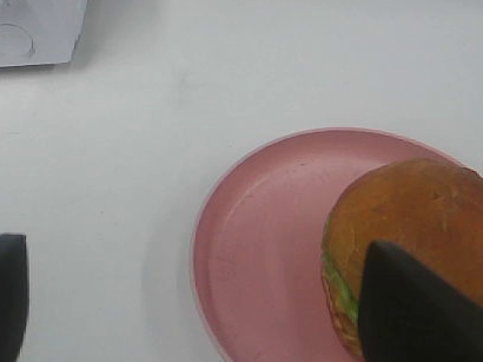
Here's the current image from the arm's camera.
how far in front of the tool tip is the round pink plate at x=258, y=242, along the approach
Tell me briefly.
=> 25.1 cm.
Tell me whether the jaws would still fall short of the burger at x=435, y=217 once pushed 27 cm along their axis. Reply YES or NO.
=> NO.
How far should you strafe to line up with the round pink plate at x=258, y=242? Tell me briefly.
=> Close to 4.1 cm to the right.
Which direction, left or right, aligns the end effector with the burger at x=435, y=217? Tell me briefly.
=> right
